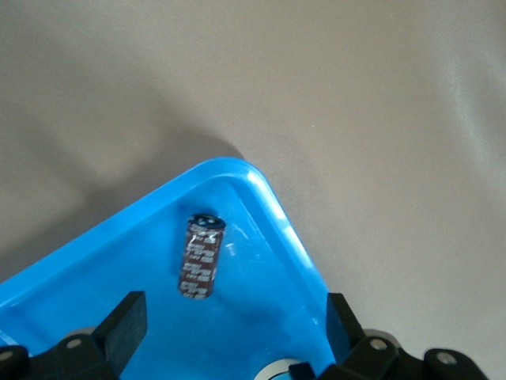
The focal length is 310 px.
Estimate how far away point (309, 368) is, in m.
0.309
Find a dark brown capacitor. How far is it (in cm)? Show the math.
Position in the image: (200, 257)
Edge pixels: (191, 297), (208, 214)
Apparent size = sqrt((208 - 191)^2 + (297 - 214)^2) = 85 px
Physical size ≈ 6.5 cm
Distance from the camera = focal length * physical size / apparent size = 310 * 6.5 / 85 = 23.7 cm
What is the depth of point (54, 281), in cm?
23.4
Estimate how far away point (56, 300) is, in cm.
23.8
